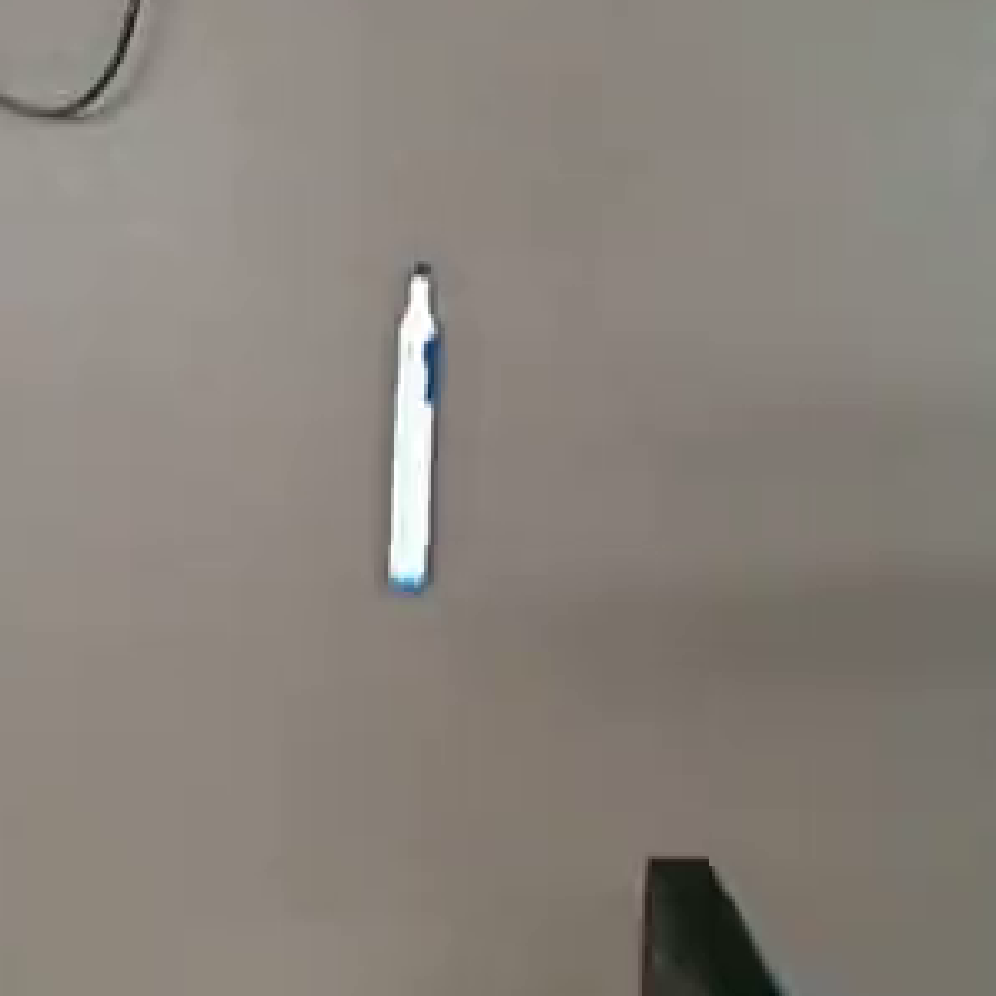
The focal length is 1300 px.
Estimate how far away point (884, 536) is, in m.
0.54
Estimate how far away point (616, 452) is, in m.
0.54
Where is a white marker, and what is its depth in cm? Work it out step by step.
Pixel: (419, 329)
Edge pixels: (407, 589), (422, 269)
Span in the image = sqrt((422 - 407)^2 + (589 - 269)^2) = 320 px
Physical span: about 13.4 cm
Distance = focal length * physical span / span in the image = 1300 * 13.4 / 320 = 54.4 cm
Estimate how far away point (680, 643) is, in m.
0.55
